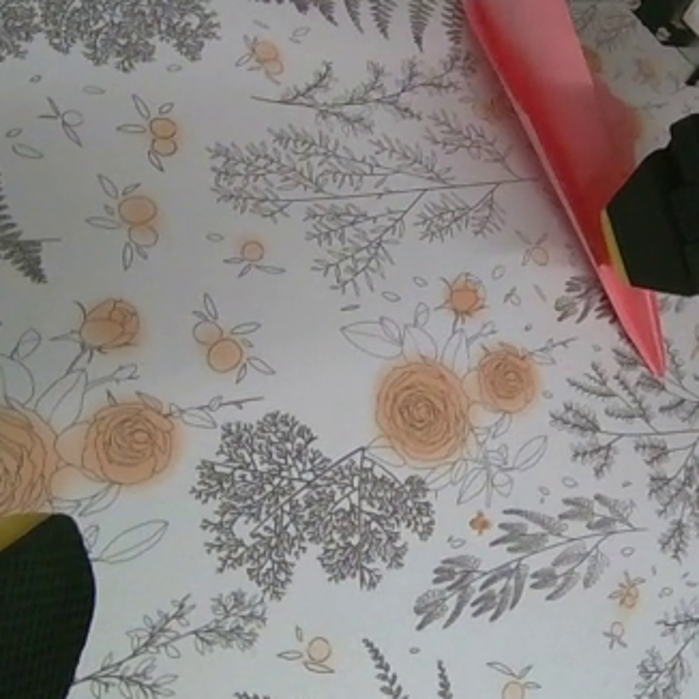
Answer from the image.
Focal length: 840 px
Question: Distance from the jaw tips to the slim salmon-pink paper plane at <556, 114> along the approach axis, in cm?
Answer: Around 31.7 centimeters.

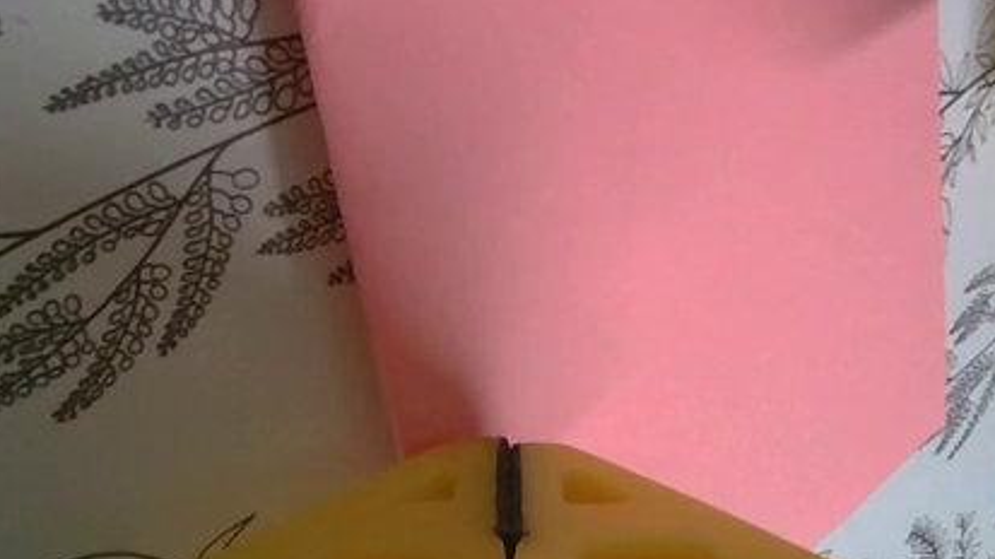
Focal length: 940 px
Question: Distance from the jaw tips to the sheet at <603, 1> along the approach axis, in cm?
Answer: Around 2.8 centimeters.

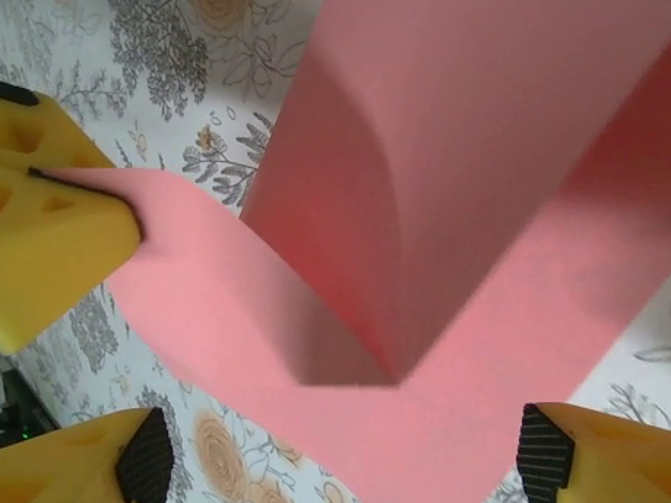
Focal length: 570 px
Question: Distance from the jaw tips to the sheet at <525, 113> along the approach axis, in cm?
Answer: Around 4.2 centimeters.

